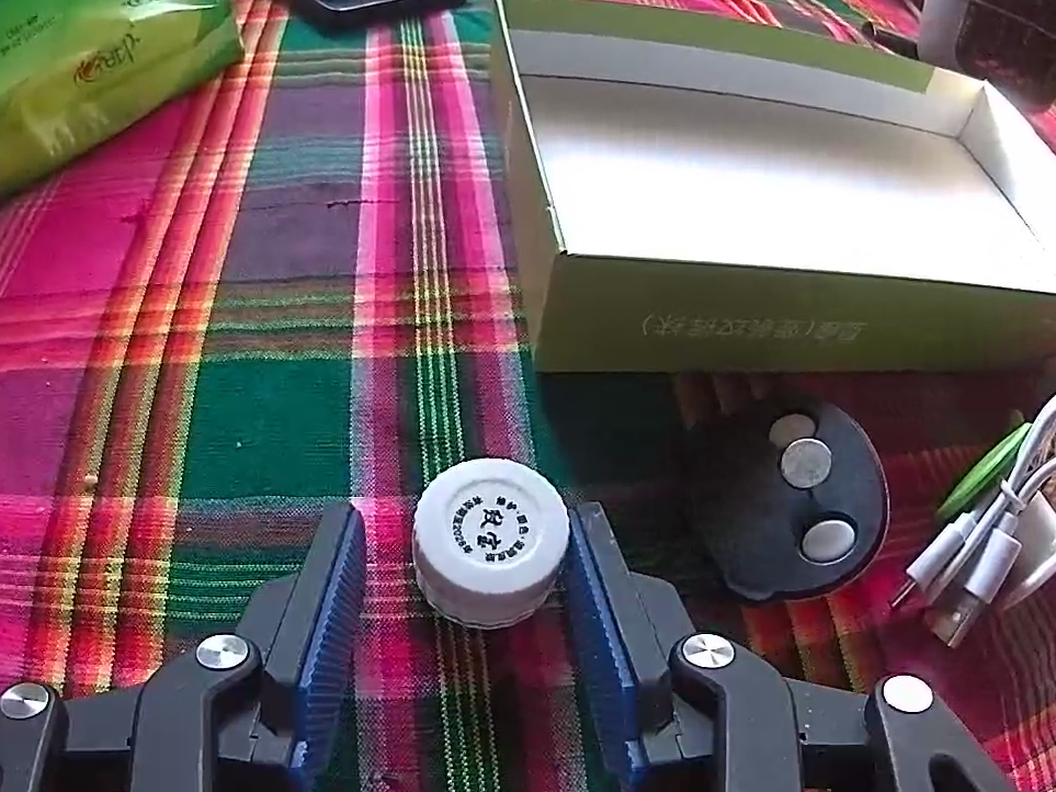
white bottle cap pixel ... (489,554)
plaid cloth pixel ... (287,307)
